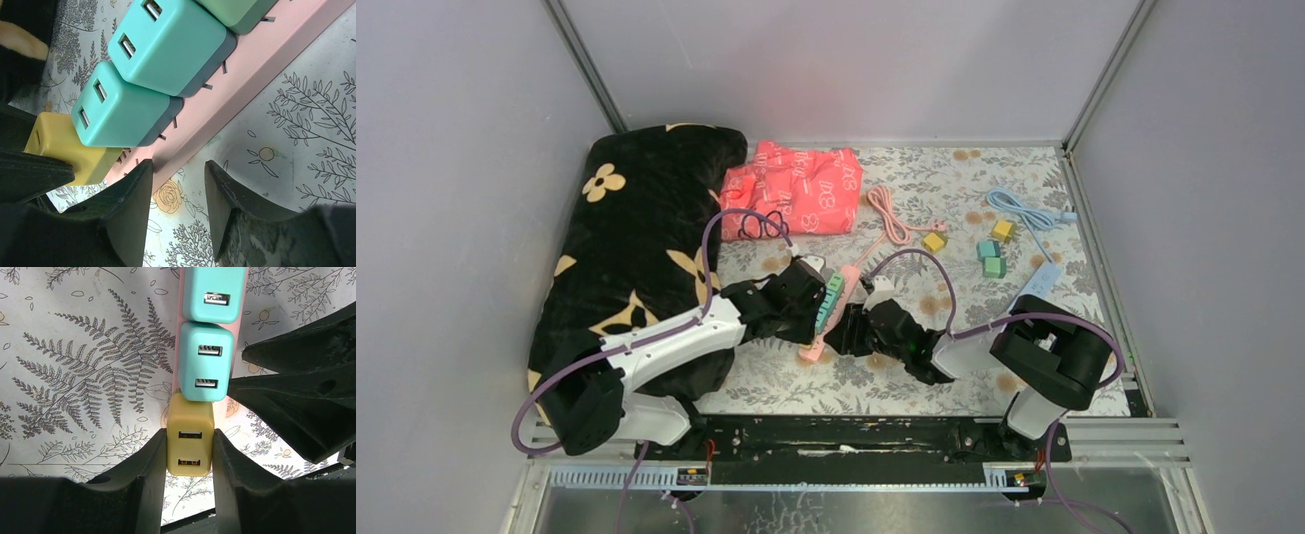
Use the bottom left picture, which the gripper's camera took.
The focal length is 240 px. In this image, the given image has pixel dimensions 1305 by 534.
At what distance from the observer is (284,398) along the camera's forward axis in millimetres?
140

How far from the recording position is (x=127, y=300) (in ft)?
0.592

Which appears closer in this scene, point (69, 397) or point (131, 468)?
point (131, 468)

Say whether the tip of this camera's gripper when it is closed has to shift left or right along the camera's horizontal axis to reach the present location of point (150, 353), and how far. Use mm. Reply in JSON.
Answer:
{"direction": "left", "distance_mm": 30}

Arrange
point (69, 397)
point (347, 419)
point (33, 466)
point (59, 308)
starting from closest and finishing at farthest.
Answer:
point (347, 419), point (59, 308), point (69, 397), point (33, 466)

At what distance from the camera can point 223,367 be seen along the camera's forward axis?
127mm

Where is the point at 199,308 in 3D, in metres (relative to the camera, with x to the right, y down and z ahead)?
(0.010, -0.044, 0.115)

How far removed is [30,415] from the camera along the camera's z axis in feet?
0.681

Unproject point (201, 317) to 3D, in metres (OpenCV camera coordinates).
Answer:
(0.012, -0.040, 0.117)

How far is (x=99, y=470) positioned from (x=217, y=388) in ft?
0.513

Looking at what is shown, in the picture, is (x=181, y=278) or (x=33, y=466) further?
(x=33, y=466)

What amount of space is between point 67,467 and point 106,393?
8.4 cm

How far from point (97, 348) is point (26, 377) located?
61 millimetres

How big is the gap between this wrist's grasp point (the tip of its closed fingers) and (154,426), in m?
0.076

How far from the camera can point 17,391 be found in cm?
19.9

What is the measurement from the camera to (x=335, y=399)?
10.8 cm

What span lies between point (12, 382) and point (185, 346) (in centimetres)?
15.3

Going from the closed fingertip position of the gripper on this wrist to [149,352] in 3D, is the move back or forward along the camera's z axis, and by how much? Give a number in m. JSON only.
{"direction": "forward", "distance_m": 0.046}

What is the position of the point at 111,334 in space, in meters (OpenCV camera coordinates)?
(-0.050, -0.051, 0.188)

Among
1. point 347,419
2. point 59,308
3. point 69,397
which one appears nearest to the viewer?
point 347,419

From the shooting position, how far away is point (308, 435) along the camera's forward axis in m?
0.147

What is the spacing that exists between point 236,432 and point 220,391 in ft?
0.349

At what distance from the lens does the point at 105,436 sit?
21.9 cm

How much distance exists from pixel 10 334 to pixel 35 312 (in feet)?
0.084

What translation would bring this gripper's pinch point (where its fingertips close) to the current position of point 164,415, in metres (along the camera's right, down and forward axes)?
(-0.020, -0.007, 0.067)

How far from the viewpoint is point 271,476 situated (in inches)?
2.98

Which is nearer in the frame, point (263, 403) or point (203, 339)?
point (203, 339)
